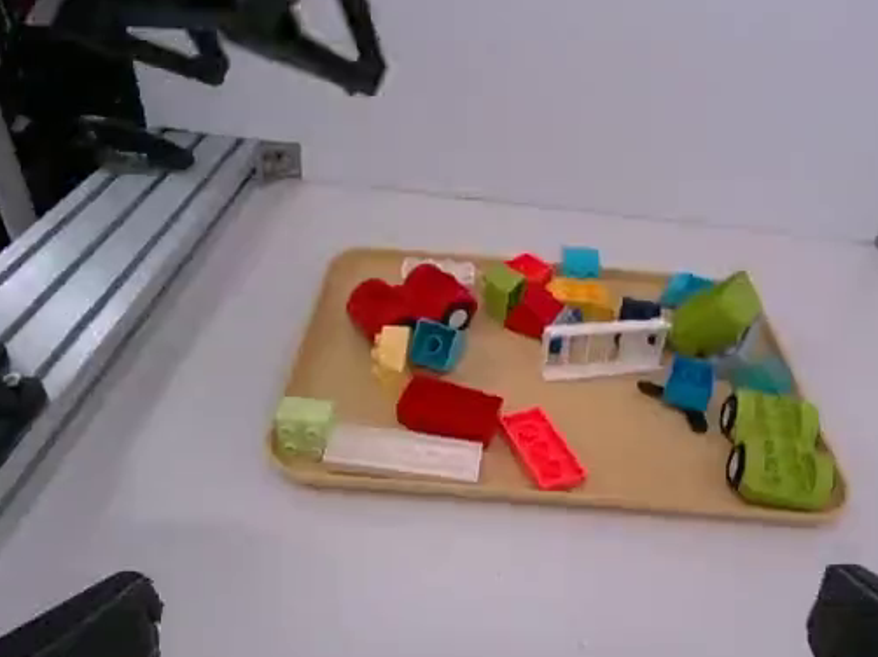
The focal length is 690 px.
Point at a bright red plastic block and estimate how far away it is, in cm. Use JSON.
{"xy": [543, 451], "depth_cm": 44.0}
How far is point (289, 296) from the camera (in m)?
0.571
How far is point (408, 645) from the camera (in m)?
0.351
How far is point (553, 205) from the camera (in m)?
0.738
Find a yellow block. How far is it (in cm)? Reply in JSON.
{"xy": [590, 296], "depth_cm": 57.2}
